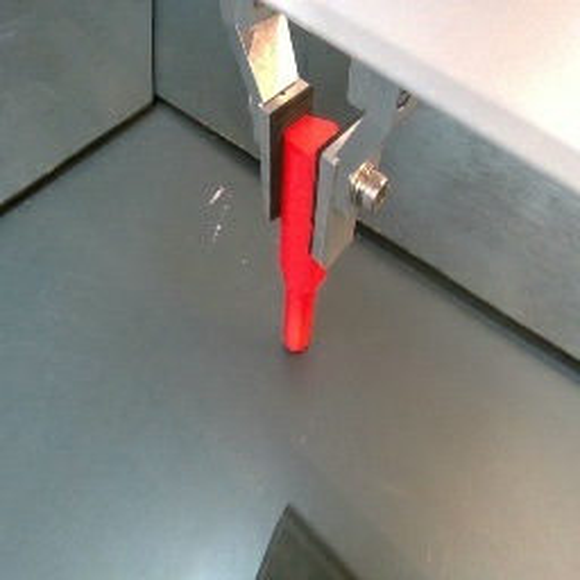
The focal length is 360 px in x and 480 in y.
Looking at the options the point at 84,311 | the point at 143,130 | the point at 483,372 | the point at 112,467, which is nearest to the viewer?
the point at 112,467

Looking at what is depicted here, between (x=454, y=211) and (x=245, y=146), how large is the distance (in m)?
0.162

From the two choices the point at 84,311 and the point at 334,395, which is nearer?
the point at 334,395

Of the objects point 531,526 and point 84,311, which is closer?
point 531,526

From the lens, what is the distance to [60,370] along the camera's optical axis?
199 millimetres

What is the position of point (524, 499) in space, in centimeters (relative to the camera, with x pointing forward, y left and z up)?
(16.2, -11.1, -7.2)

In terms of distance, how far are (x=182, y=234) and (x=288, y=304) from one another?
10.8cm

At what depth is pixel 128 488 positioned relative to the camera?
167 mm

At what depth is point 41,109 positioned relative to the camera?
279mm

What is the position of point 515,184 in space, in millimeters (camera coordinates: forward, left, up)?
(201, -133, 46)

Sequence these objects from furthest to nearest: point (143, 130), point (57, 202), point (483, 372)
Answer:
point (143, 130), point (57, 202), point (483, 372)

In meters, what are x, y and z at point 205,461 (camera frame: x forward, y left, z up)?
(0.173, 0.038, -0.062)

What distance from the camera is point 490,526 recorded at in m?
0.157

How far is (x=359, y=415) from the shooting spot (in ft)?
0.602

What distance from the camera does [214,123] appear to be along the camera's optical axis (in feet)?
0.998

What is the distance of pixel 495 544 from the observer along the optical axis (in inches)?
6.02

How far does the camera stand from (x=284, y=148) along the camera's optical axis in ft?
0.438

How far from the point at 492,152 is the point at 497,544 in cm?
15.6

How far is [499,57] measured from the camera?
6.2 cm

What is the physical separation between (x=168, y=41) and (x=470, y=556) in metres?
0.366

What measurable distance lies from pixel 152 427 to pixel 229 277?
0.275ft

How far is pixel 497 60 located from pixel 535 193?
0.170 m

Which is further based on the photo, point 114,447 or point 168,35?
point 168,35
